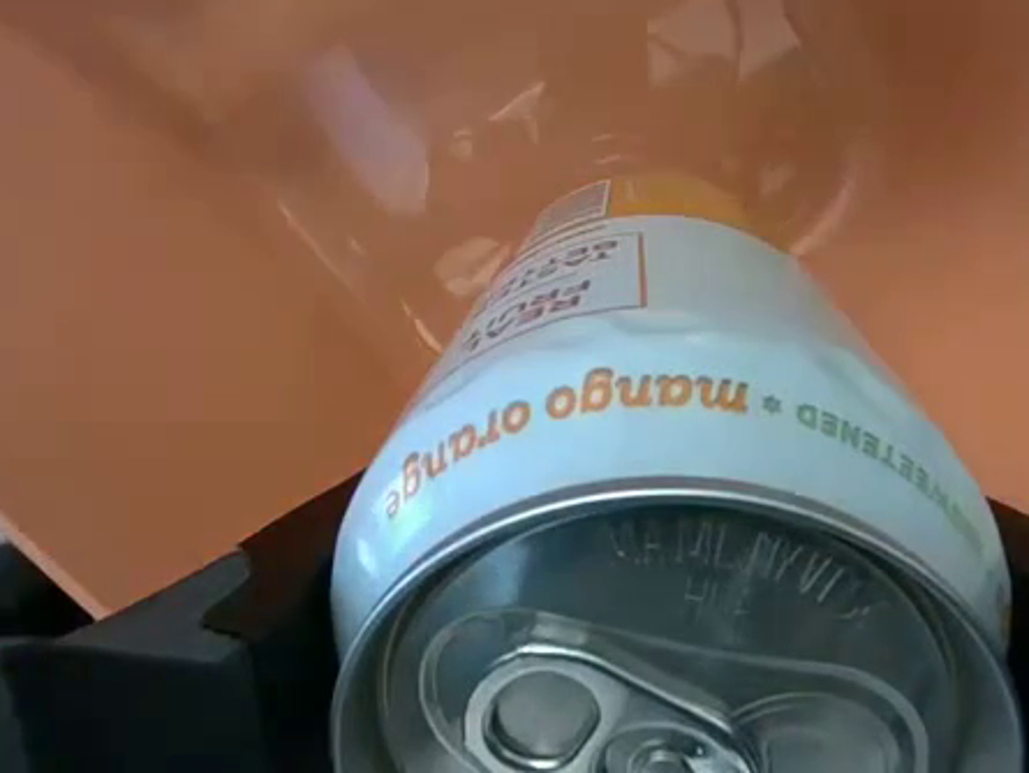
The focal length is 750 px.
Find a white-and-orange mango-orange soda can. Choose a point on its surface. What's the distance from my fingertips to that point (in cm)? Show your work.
Where the fingertips would meet: pixel (648, 493), depth ~ 11.0 cm
White-and-orange mango-orange soda can: pixel (671, 547), depth ~ 6.0 cm
Forward = object depth - fingertip depth = 6.0 - 11.0 = -5.0 cm
Right of the fingertips ~ -0.3 cm
Down from the fingertips ~ -0.4 cm
Total distance = sqrt(forward**2 + right**2 + down**2) = sqrt((-5.0)**2 + (-0.3)**2 + (-0.4)**2) = 5.0 cm
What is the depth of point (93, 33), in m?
0.191
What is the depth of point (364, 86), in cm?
20.2
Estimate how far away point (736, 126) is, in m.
0.196
